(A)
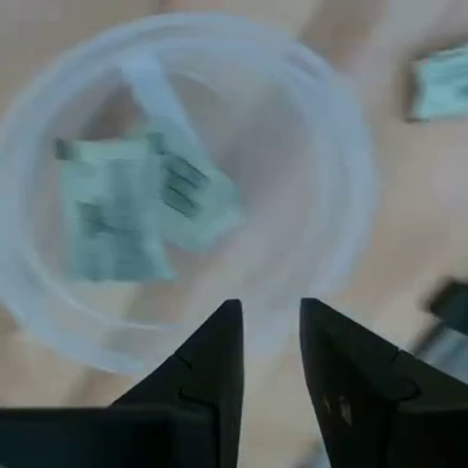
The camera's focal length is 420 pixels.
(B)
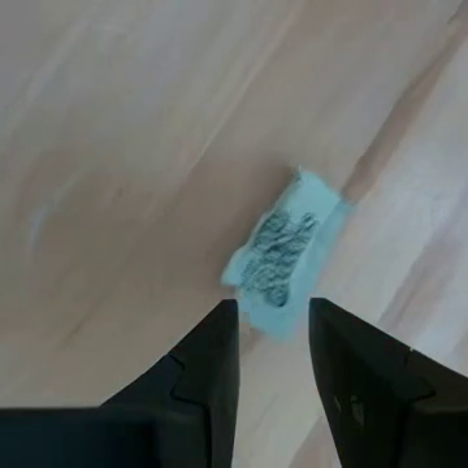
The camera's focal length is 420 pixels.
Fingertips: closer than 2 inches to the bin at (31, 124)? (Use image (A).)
Nope

